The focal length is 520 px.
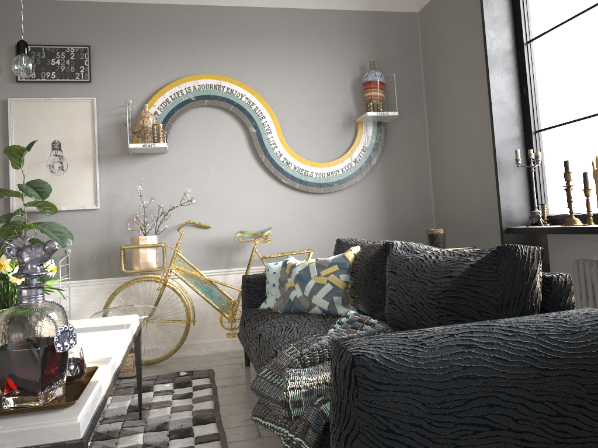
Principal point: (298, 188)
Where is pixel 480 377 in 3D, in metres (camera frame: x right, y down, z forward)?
(0.45, 0.47, 1.27)

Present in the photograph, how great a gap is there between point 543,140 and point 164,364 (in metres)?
2.95

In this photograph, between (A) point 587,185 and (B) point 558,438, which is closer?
(B) point 558,438

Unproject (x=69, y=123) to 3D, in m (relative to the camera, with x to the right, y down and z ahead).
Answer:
(-1.64, -0.46, 3.68)

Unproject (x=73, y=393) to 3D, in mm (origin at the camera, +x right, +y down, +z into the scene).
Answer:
(-554, 505, 1273)

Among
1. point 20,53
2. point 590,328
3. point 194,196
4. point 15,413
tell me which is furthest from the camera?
point 194,196

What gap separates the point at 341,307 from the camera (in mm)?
2676

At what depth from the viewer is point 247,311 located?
3.12 meters

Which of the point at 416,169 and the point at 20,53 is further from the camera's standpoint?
the point at 416,169

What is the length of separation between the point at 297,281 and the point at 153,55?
83.5 inches

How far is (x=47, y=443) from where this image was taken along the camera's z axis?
1084mm

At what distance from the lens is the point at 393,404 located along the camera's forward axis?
1.21 metres

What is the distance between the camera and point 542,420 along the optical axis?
129 centimetres

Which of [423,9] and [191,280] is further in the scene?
[423,9]

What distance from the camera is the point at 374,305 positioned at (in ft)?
8.34

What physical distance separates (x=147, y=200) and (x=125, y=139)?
0.47 metres

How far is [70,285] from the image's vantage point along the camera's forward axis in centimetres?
360

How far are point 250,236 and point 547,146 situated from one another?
2105 mm

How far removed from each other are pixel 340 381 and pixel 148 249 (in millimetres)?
2496

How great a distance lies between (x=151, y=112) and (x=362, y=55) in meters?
1.75

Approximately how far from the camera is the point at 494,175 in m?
3.41

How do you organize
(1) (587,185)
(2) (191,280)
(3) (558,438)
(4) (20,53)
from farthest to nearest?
(2) (191,280)
(1) (587,185)
(4) (20,53)
(3) (558,438)

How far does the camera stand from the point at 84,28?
378 cm
